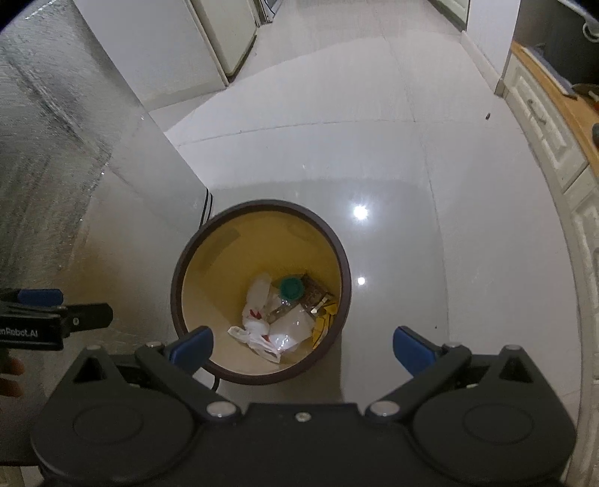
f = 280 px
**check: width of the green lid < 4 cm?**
no

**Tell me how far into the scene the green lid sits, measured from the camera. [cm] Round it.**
58 cm or so.

